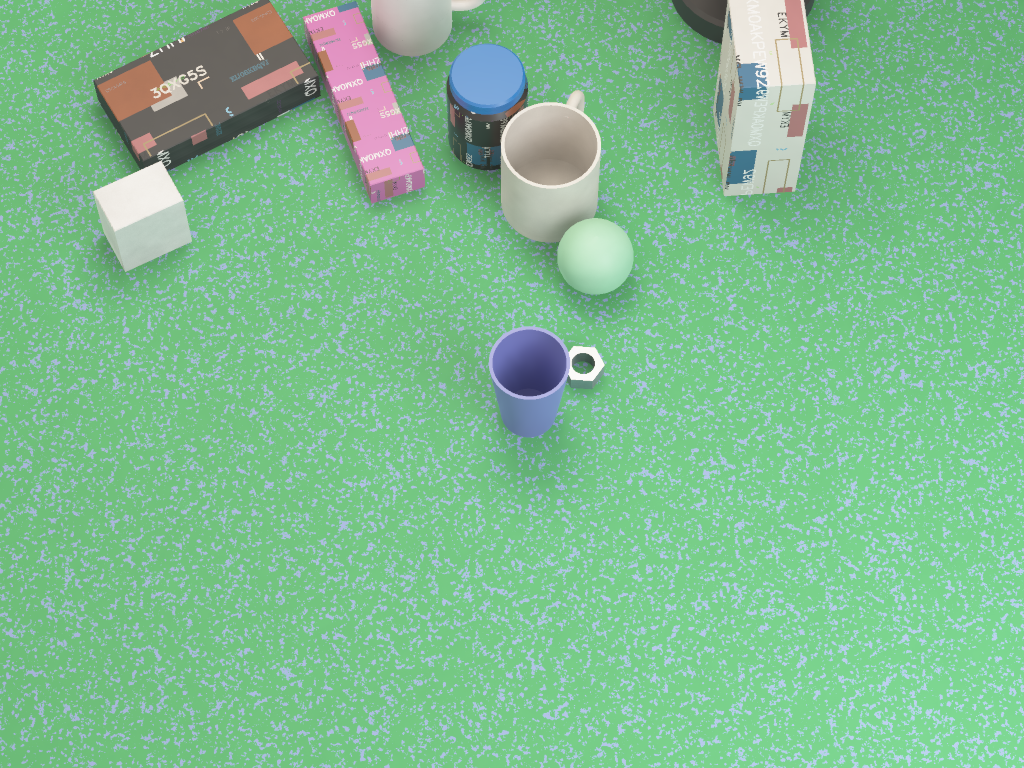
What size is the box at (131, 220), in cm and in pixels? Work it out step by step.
Actual size ≈ 7.6 cm
Endpoints: (104, 233), (181, 199)
Apparent size = √((181 - 104)² + (233 - 199)²) = 84 px
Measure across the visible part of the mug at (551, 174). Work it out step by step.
Actual size ≈ 12.4 cm
Endpoints: (551, 102), (551, 241)
Apparent size = 241 - 102 = 139 px
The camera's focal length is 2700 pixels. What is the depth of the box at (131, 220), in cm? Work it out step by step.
Depth = focal length · actual size / apparent size = 2700 · 7.6 / 84 = 244.3 cm
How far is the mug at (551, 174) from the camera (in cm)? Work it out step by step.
Depth = focal length · actual size / apparent size = 2700 · 12.4 / 139 = 240.9 cm
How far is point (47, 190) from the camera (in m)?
2.416
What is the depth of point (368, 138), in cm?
240.2
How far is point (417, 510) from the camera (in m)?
2.282
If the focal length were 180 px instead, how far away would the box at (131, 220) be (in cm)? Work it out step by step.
Depth = focal length · actual size / apparent size = 180 · 7.6 / 84 = 16.3 cm
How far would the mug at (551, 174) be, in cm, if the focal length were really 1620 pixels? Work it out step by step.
Depth = focal length · actual size / apparent size = 1620 · 12.4 / 139 = 144.5 cm
